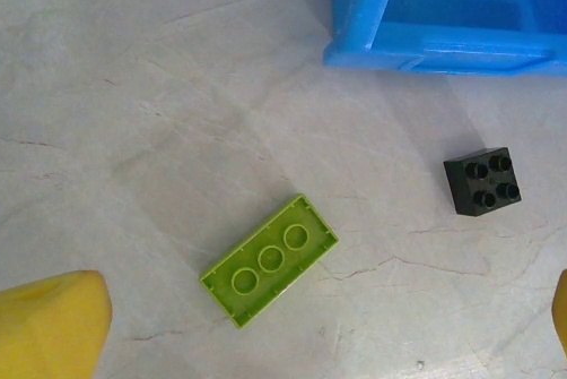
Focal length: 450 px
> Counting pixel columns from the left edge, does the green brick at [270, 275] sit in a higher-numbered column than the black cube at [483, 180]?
No.
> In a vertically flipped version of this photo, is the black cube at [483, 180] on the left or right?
Right.
